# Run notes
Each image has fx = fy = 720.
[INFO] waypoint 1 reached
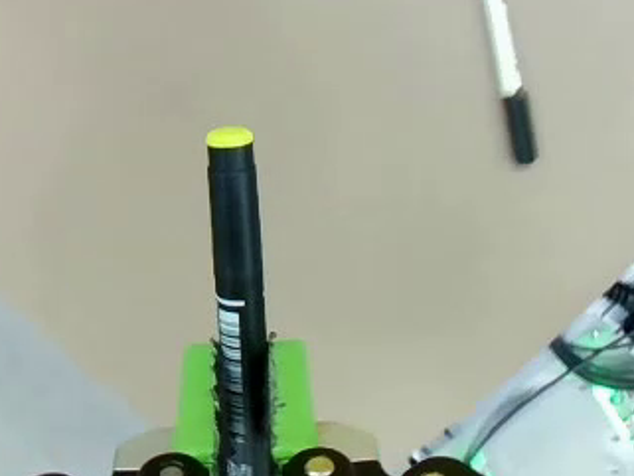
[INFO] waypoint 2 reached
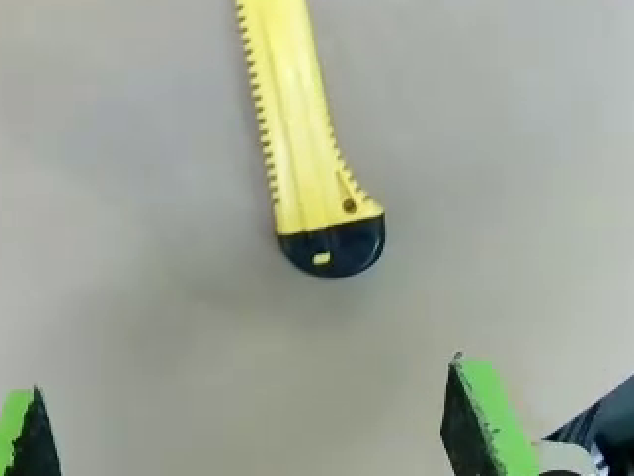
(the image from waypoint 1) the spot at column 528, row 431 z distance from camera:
0.668 m.
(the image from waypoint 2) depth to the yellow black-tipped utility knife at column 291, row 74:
0.232 m.
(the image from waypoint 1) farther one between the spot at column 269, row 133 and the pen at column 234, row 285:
The spot at column 269, row 133.
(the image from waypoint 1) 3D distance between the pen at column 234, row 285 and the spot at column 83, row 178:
0.340 m.
